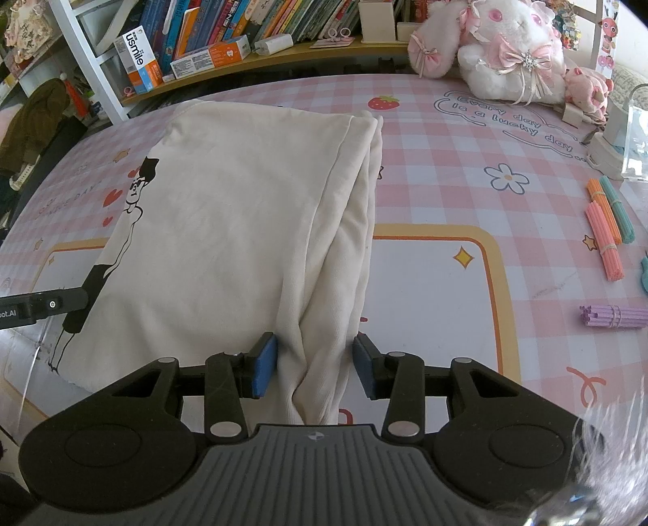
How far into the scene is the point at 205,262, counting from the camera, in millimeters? 197 mm
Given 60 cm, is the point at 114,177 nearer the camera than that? Yes
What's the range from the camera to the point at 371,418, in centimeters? 14.6 cm
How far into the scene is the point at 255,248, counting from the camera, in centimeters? 19.7 cm
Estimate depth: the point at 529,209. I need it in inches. 7.9 in
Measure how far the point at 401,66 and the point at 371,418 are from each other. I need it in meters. 0.642 m
